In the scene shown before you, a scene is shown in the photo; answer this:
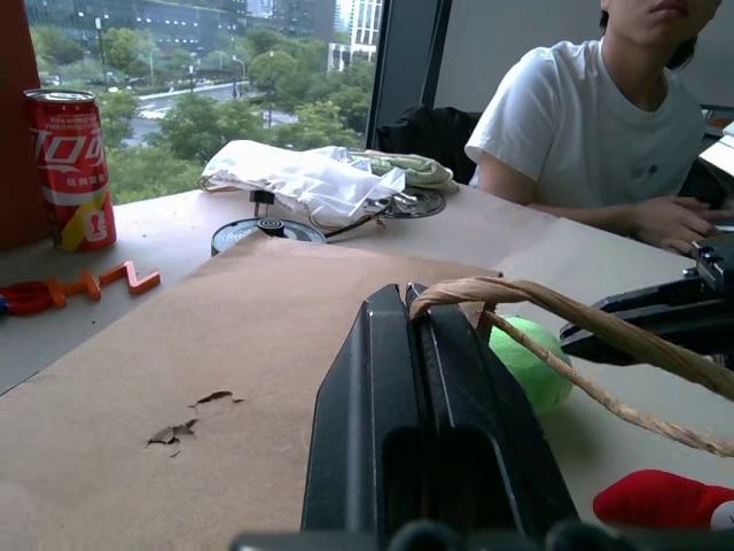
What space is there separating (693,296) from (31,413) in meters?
0.27

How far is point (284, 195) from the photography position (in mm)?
561

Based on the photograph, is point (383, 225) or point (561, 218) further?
point (561, 218)

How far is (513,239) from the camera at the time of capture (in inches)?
24.47

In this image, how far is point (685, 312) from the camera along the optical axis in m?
0.21

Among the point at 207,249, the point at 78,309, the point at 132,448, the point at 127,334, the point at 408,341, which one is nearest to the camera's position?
the point at 408,341

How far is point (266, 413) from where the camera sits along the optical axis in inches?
4.99

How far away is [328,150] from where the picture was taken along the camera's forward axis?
70.1 centimetres

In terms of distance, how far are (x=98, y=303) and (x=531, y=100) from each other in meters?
0.75

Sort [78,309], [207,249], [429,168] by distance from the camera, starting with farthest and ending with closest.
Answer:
[429,168] → [207,249] → [78,309]

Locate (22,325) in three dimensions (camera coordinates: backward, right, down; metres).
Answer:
(-0.332, -0.256, 0.034)

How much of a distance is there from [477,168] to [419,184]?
20.6cm

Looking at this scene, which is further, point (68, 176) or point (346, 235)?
point (346, 235)

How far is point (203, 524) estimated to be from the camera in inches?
4.04

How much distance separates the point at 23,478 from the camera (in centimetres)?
11.1

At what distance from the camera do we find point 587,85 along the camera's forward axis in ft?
2.65

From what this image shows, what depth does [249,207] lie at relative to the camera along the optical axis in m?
0.59

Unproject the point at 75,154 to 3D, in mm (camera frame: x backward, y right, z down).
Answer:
(-390, -255, -109)

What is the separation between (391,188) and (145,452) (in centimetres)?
50.8

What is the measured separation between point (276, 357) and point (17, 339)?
28.1 centimetres

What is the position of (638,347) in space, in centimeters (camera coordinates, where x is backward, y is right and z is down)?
(-7.1, 4.2, 1.1)

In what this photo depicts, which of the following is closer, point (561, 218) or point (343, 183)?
point (343, 183)
